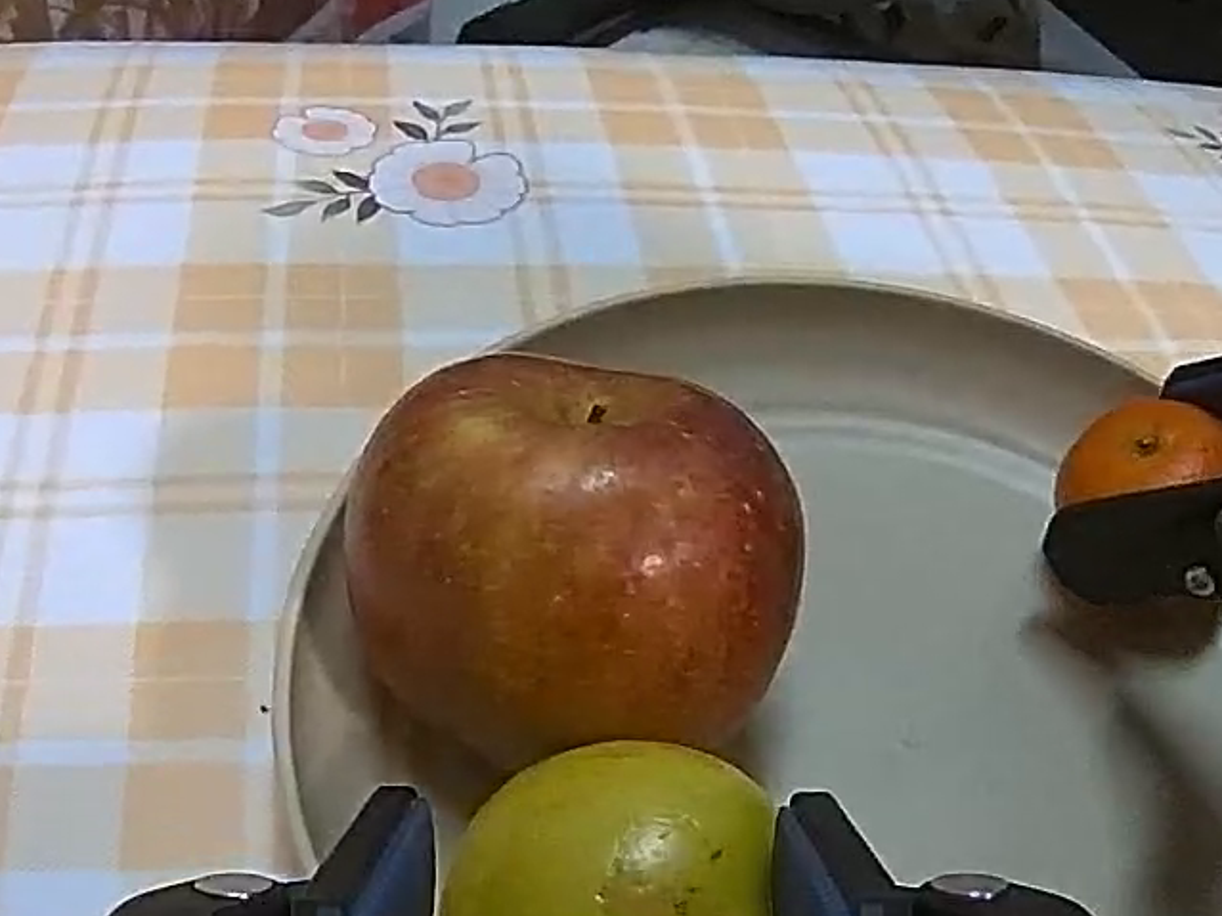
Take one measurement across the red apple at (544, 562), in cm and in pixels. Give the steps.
Physical size ≈ 6.3 cm
Endpoints: (347, 562), (802, 562)
Apparent size = 802 − 347 = 455 px
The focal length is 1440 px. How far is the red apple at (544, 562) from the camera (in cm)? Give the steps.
Depth = focal length × physical size / apparent size = 1440 × 6.3 / 455 = 19.9 cm
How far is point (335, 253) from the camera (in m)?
0.322
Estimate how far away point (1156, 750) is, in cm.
23.7
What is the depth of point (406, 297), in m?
0.313
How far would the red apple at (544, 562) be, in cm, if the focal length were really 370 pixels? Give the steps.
Depth = focal length × physical size / apparent size = 370 × 6.3 / 455 = 5.1 cm
